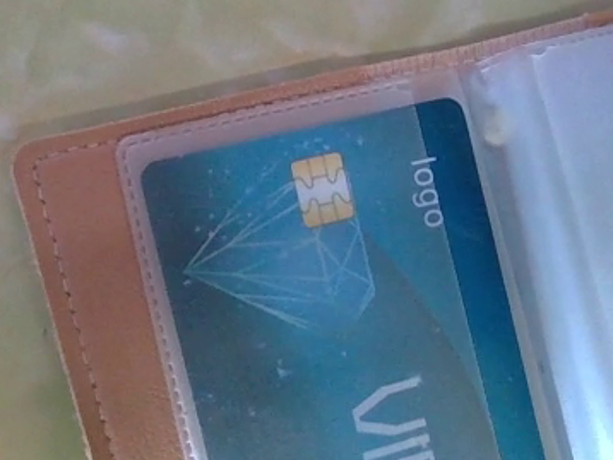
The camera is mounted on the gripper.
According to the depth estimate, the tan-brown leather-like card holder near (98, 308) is 4.1 inches from the camera.
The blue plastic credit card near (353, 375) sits 0.6 inches from the gripper's fingertips.
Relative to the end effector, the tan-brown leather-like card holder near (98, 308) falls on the left.
